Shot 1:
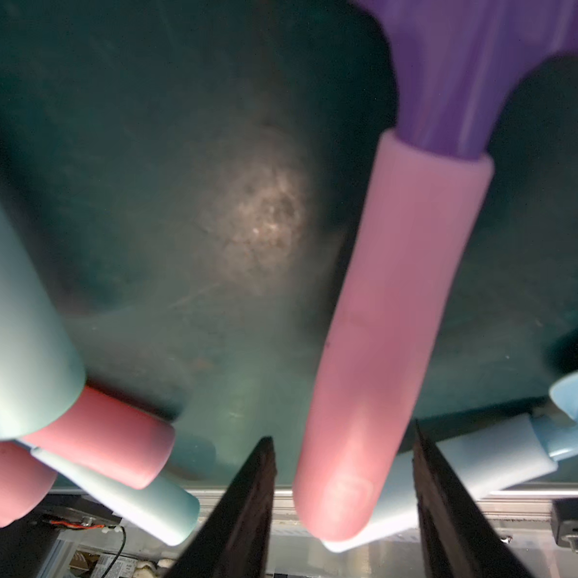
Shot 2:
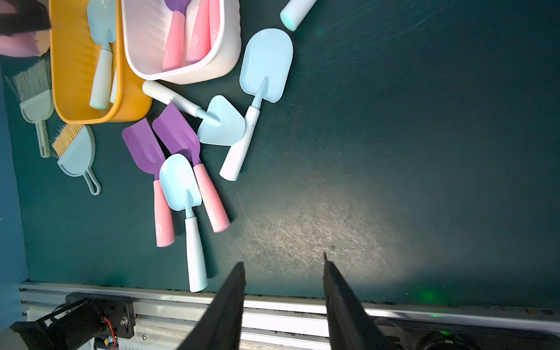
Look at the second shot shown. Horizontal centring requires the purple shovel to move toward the right.
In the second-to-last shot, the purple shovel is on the right.
